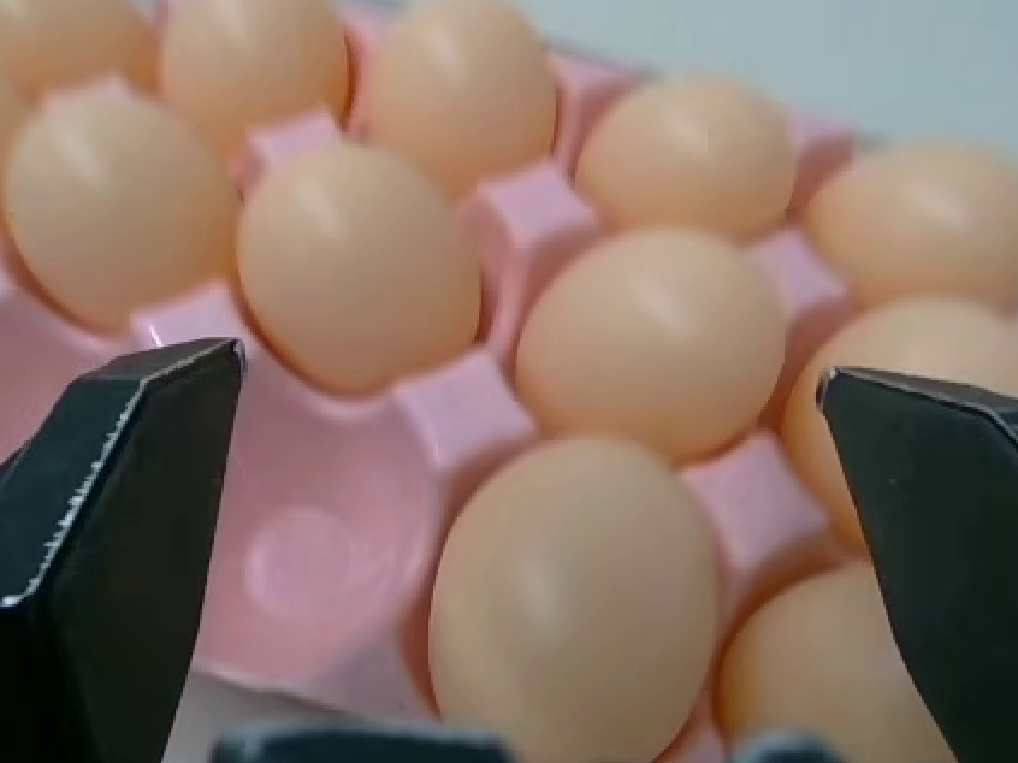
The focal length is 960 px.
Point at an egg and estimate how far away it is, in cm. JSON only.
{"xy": [576, 583], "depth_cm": 11.9}
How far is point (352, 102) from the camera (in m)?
0.197
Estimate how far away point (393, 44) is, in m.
0.190
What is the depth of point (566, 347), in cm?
15.1
